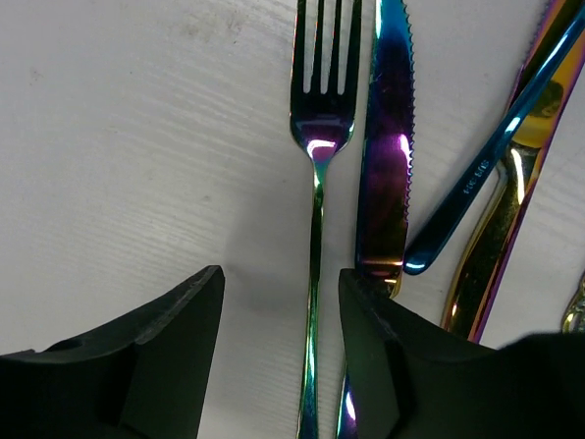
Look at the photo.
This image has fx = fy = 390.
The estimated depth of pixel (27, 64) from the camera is 13.9 centimeters.
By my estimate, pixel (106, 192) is 15.1 centimeters from the camera.
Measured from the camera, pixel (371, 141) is 14.0 centimeters away.
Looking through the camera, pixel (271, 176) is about 14.7 centimeters away.
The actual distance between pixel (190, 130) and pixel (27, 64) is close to 6.2 centimeters.
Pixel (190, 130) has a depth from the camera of 14.3 centimeters.
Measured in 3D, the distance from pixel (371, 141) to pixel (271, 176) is 3.9 centimeters.
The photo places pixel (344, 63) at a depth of 13.5 centimeters.
